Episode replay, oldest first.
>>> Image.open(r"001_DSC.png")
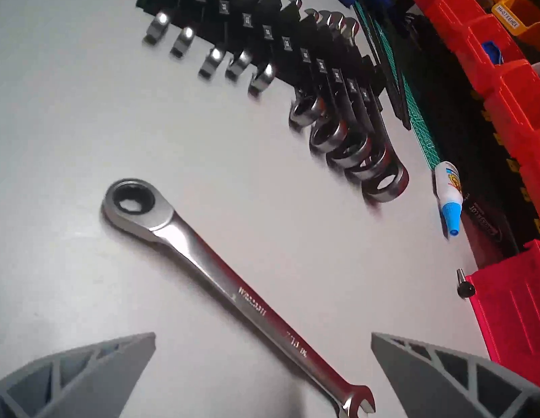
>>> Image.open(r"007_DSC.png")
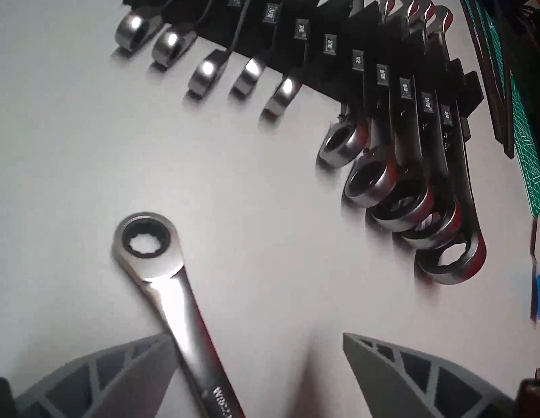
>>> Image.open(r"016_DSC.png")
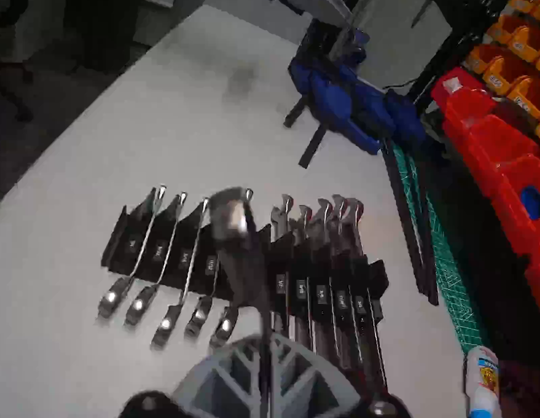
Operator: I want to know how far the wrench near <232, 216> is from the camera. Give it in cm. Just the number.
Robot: 8.5
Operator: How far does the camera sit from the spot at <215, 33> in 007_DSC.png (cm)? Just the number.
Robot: 17.4
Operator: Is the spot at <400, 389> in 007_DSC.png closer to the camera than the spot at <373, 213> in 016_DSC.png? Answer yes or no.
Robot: yes
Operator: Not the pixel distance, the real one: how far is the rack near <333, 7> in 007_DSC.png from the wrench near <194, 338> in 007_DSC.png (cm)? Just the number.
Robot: 19.1
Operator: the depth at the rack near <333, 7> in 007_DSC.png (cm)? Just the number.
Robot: 18.8
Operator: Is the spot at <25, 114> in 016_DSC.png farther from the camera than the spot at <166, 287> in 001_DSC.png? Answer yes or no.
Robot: yes
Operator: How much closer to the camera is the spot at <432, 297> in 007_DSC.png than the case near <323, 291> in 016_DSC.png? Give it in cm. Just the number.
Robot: 8.0
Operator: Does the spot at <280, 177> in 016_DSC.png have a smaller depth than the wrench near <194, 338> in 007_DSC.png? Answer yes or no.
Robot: no
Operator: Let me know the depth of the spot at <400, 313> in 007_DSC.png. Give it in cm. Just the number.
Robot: 16.0
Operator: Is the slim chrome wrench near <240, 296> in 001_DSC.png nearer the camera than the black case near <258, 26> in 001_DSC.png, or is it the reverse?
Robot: slim chrome wrench
